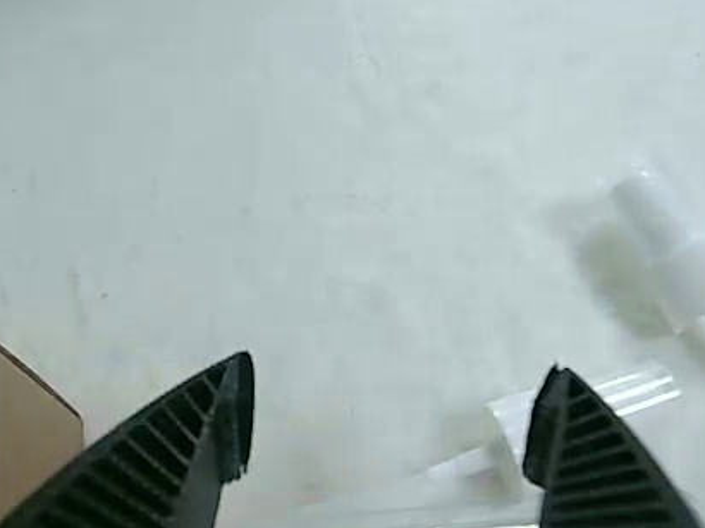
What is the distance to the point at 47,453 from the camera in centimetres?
17.9

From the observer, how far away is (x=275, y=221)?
24.7 centimetres

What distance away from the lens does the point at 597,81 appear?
0.265 metres

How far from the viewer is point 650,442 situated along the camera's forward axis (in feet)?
0.648

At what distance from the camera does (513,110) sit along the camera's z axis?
26.2 centimetres

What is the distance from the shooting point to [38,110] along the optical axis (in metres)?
0.287

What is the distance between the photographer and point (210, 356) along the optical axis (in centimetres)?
22.3

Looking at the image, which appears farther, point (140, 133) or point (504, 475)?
point (140, 133)

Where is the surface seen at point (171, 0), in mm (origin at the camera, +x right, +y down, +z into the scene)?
(-73, -105, 313)

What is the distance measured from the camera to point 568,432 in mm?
116

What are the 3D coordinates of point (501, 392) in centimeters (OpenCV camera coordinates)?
(4.0, 3.5, 20.9)

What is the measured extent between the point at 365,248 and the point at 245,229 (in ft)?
0.131

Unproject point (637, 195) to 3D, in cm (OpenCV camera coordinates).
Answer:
(8.0, -1.9, 22.6)

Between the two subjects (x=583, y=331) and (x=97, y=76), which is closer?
(x=583, y=331)

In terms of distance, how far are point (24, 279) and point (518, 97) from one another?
17.3 cm

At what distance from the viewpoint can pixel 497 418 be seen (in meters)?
0.203

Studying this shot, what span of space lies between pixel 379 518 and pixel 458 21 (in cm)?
18.1

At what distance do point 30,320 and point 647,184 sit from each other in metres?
0.188

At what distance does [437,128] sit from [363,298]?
0.069m

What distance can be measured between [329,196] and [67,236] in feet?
0.289

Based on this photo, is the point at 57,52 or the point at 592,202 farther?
the point at 57,52
